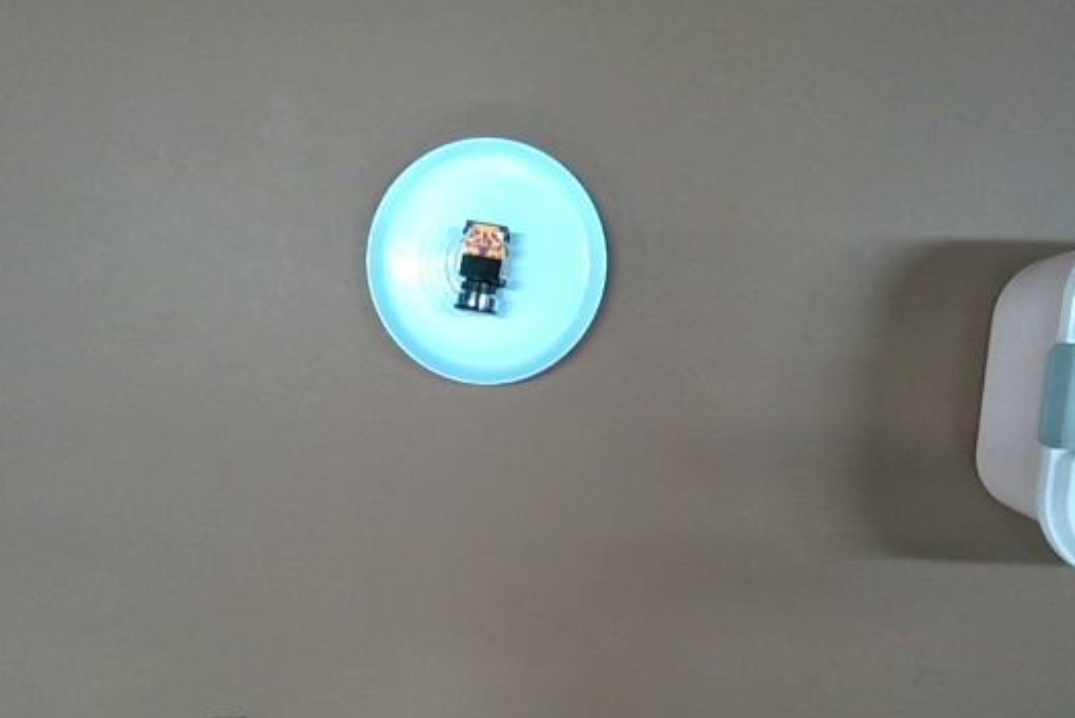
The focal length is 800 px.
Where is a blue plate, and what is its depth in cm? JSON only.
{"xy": [562, 301], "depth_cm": 63.0}
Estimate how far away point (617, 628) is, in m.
0.68
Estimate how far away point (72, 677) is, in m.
0.70
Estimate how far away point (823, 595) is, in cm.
67.2
